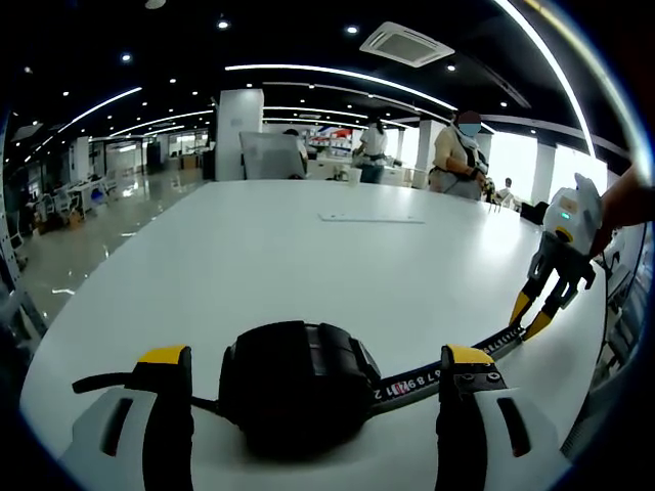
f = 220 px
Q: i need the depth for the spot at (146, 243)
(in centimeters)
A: Depth: 32.8 cm.
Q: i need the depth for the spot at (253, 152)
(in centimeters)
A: Depth: 102.8 cm.
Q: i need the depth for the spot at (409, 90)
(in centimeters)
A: Depth: 325.2 cm.
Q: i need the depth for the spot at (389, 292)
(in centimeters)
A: Depth: 27.3 cm.
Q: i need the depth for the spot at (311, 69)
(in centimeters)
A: Depth: 294.7 cm.
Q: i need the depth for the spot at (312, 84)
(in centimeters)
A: Depth: 364.3 cm.
